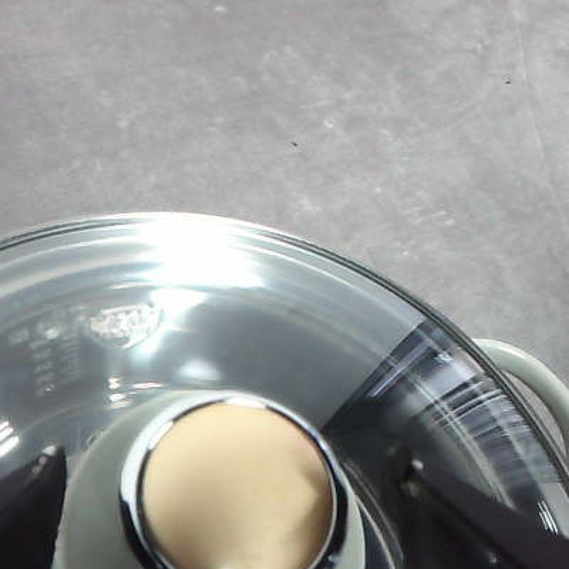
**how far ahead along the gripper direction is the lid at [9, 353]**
0.08 metres

